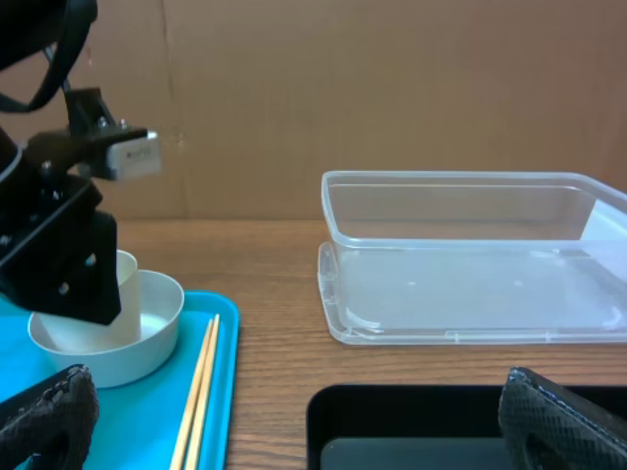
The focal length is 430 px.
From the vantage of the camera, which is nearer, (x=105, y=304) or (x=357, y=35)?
(x=105, y=304)

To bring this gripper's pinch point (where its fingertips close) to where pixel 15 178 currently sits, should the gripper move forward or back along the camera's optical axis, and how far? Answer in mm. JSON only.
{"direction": "forward", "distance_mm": 110}

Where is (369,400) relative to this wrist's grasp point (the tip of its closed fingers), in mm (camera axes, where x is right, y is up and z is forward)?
(40, -75, 186)

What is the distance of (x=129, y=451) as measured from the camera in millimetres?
279

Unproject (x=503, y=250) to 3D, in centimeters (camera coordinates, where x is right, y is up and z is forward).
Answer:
(15.5, -1.2, 35.1)

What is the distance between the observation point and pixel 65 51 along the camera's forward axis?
198 millimetres

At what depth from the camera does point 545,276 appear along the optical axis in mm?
372

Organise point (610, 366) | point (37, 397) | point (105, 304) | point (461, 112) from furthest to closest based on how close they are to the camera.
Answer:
point (461, 112) → point (610, 366) → point (105, 304) → point (37, 397)

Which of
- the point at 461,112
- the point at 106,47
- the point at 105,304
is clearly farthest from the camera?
the point at 461,112

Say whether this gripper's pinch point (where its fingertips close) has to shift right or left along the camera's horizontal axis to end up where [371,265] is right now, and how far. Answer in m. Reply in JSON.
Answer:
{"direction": "right", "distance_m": 0.052}

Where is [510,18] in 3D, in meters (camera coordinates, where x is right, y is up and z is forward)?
(0.244, 0.269, 0.531)

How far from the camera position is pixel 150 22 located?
513 millimetres

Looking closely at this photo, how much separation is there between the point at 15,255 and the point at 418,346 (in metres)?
0.32

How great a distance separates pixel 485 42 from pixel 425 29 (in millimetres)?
80

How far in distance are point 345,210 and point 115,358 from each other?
11.58 inches

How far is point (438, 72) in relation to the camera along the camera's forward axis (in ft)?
1.83

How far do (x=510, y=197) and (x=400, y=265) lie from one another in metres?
0.24

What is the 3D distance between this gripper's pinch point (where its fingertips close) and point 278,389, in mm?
258

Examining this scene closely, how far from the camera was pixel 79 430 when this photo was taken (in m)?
0.09

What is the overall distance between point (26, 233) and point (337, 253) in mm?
231

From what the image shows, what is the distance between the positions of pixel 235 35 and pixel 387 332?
40.0cm

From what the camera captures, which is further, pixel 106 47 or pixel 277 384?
pixel 106 47

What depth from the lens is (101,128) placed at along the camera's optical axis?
0.880ft

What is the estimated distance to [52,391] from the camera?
0.08 meters

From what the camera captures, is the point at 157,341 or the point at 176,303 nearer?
the point at 157,341

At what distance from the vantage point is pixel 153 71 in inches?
21.21

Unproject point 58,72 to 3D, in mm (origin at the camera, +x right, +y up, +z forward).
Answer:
(-125, 80, 201)
